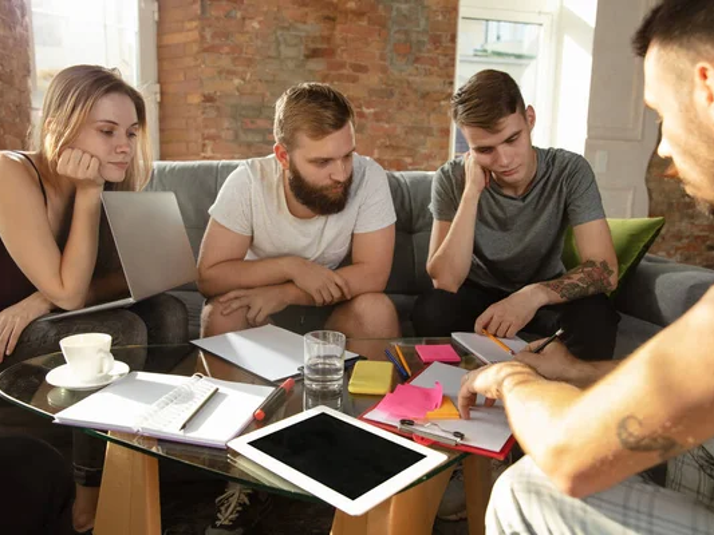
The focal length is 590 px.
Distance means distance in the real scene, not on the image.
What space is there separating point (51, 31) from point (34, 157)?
218 cm

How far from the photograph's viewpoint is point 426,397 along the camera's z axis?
102 centimetres

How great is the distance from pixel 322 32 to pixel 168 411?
3340 mm

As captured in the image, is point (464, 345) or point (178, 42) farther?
point (178, 42)

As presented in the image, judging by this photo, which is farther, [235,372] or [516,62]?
[516,62]

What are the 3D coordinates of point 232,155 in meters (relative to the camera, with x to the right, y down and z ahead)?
(-0.80, -0.72, 3.77)

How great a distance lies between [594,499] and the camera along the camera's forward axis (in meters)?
0.70

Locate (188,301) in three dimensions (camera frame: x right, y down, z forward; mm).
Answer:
(-637, 129, 2215)

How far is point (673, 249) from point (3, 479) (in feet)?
14.6

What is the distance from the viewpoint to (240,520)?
1399 millimetres

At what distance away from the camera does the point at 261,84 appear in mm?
3731

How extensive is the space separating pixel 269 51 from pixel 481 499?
3185mm

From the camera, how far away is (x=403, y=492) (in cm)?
77

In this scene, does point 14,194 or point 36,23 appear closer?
point 14,194

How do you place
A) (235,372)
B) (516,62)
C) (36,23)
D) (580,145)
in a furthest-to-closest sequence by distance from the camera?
(516,62)
(580,145)
(36,23)
(235,372)

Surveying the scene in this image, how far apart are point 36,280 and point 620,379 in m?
1.36

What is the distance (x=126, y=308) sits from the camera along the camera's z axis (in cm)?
163

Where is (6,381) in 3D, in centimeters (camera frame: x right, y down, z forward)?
(-68, 22, 113)

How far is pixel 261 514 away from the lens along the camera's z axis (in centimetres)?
142

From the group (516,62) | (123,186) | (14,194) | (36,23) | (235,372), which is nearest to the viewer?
(235,372)

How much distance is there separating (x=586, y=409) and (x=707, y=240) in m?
4.38

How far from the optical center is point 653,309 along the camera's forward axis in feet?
6.32

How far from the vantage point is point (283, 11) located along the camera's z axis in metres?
3.69
